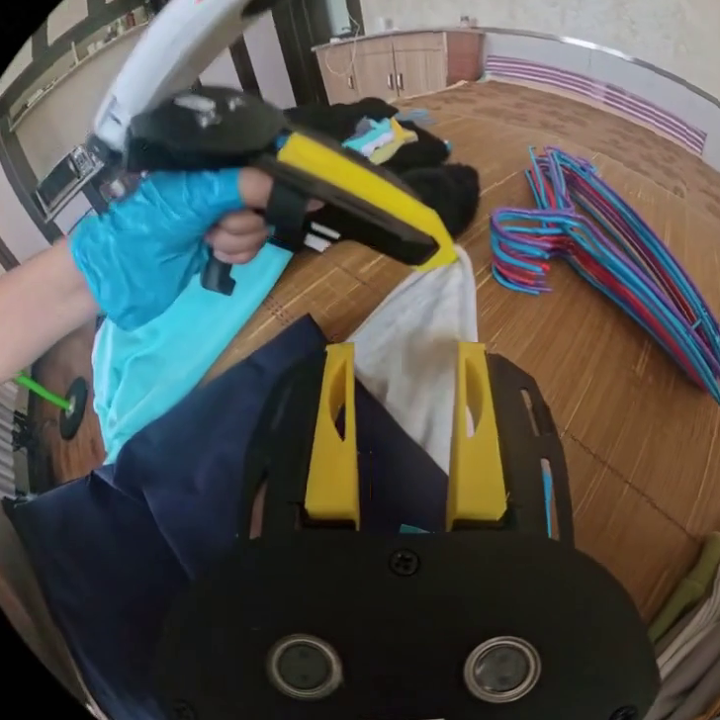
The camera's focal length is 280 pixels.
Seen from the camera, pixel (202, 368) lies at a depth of 34.0 cm.
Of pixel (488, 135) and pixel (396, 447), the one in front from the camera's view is pixel (396, 447).
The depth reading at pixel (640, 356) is 22.4 cm.
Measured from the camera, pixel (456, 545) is 4.7 cm away.
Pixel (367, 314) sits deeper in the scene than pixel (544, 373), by 7.9 cm.
